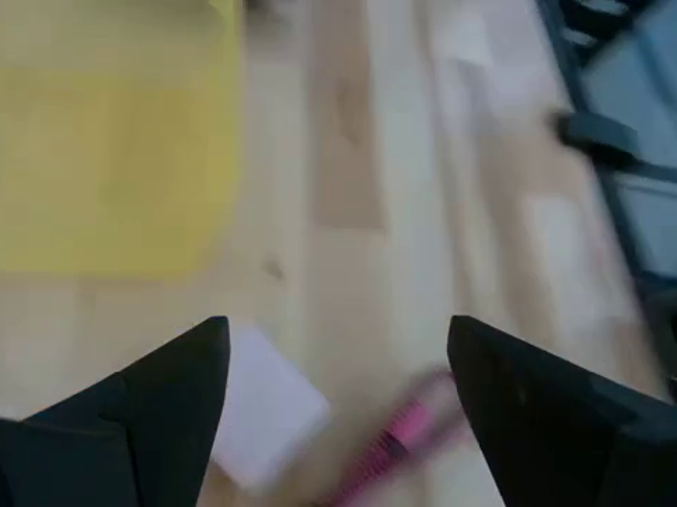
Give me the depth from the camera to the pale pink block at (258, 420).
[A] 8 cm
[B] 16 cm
[B]
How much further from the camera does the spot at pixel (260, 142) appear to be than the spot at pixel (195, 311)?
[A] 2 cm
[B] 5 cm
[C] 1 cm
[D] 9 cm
[B]
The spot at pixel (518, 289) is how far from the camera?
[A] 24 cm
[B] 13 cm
[A]
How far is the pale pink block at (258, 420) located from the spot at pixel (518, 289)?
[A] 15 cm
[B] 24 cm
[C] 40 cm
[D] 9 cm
[A]
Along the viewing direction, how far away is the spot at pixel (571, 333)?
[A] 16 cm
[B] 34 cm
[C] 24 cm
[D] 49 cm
[C]
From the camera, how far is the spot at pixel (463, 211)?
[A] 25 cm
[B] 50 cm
[A]
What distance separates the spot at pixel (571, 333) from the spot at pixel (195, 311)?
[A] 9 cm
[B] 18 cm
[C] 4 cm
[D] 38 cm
[B]
